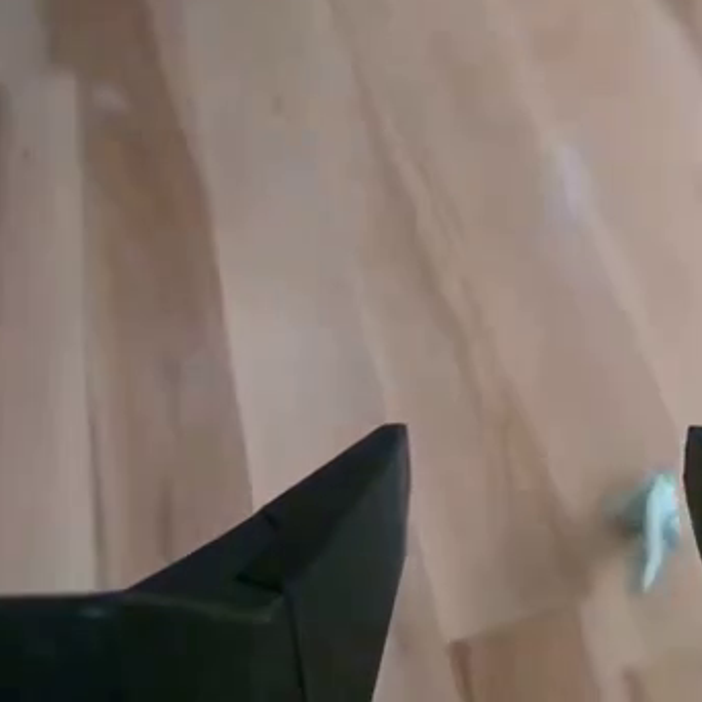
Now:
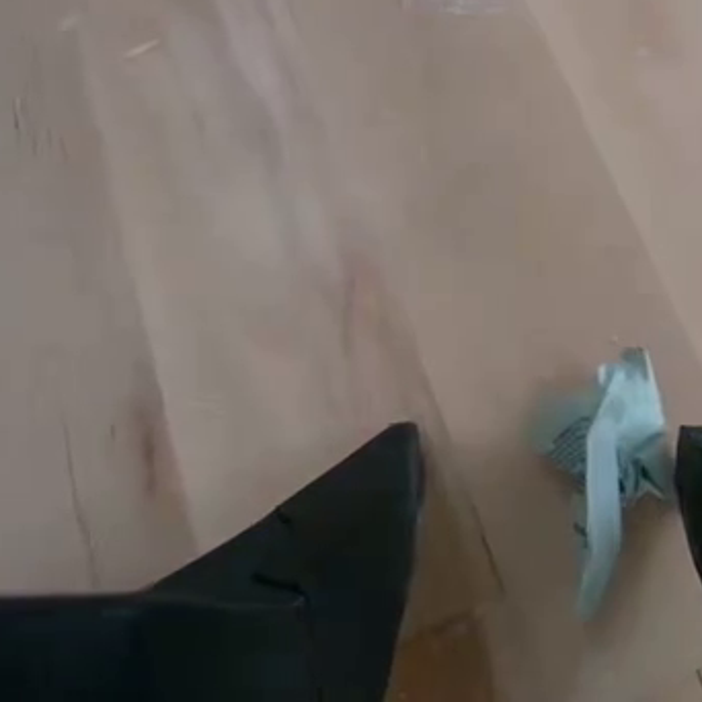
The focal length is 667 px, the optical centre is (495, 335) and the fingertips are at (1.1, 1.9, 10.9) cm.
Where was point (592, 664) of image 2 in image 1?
[644, 633]
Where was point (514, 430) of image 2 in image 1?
[593, 509]
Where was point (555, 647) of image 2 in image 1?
[622, 625]
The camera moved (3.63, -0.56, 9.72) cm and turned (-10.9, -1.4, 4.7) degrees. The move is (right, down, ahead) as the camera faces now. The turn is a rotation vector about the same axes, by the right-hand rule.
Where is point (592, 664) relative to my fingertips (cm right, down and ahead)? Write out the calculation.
Same point in image 1: (644, 633)
Lens distortion: small
Without the rotation = (644, 633) rotated by (10.9, 1.4, -4.7) degrees = (669, 480)
Parallax in y = 480 − 664 = -184 px
Pixels from centre = 480 − 335 = 145 px
Depth = (focal length × move down − pixels from centre × move ahead) ÷ parallax = (667 × (-0.56) − 145 × 9.72) ÷ (-184) = (-373.52 − 1409.4) ÷ (-184) = -1782.92 ÷ (-184) = 9.7 cm
Right of the camera = (x − centre x) × depth ÷ focal length = (592 − 495) × 9.7 ÷ 667 = 1.4 cm
Down from the camera = (y − centre y) × depth ÷ focal length = (664 − 335) × 9.7 ÷ 667 = 4.8 cm
From the fingertips = (right, down, depth) − fingertips = (1.4, 4.8, 9.7) − (1.1, 1.9, 10.9) = (0.3, 2.9, -1.2) cm
Is that point where the fingertips would close? no
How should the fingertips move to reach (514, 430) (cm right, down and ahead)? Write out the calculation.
Same point in image 1: (593, 509)
Lens distortion: small
Without the rotation = (593, 509) rotated by (10.9, 1.4, -4.7) degrees = (615, 370)
Parallax in x = 615 − 514 = 101 px
Pixels from centre = 615 − 495 = 120 px
Depth = (focal length × move right − pixels from centre × move ahead) ÷ parallax = (667 × 3.63 − 120 × 9.72) ÷ 101 = (2421.21 − 1166.4) ÷ 101 = 1254.81 ÷ 101 = 12.4 cm
Right of the camera = (x − centre x) × depth ÷ focal length = (514 − 495) × 12.4 ÷ 667 = 0.4 cm
Down from the camera = (y − centre y) × depth ÷ focal length = (430 − 335) × 12.4 ÷ 667 = 1.8 cm
From the fingertips = (right, down, depth) − fingertips = (0.4, 1.8, 12.4) − (1.1, 1.9, 10.9) = (-0.7, -0.1, 1.5) cm
Is that point where the fingertips would close? maybe
